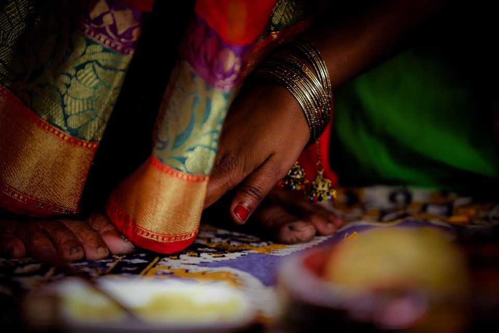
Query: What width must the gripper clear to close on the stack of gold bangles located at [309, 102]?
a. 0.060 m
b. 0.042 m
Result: a
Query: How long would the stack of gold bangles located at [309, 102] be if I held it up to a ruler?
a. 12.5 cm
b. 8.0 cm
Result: a
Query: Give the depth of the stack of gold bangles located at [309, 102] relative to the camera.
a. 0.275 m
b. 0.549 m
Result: b
